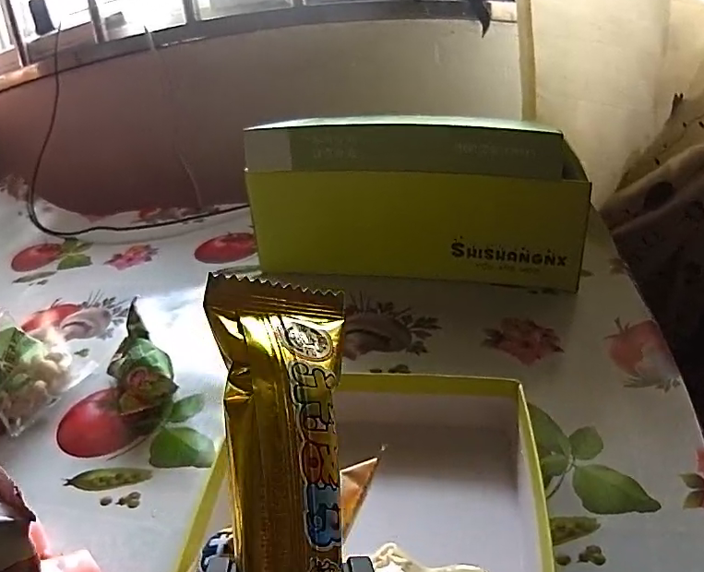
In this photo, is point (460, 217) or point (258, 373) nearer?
point (258, 373)

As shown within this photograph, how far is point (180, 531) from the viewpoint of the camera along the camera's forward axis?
26.1 centimetres

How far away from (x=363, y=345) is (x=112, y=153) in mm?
565

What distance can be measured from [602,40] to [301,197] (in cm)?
33.8

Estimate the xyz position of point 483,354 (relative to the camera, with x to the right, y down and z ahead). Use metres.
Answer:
(0.090, 0.044, 0.382)

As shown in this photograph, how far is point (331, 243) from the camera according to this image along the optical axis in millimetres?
474

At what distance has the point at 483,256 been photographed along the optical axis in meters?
0.453

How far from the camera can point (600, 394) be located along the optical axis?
0.340m

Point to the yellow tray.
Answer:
(526,466)

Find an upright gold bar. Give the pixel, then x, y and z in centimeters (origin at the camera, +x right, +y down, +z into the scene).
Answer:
(287, 500), at (-1.3, 4.2, 10.6)

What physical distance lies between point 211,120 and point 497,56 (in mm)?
377

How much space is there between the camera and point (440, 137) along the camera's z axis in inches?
16.17

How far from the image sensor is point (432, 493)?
0.275 meters

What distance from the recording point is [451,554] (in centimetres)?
24.1

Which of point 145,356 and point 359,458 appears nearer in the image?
point 359,458

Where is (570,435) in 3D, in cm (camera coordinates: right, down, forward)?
(13.1, 8.2, 31.0)

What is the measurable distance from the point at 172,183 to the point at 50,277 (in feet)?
0.912

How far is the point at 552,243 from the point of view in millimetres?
434

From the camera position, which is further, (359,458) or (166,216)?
(166,216)
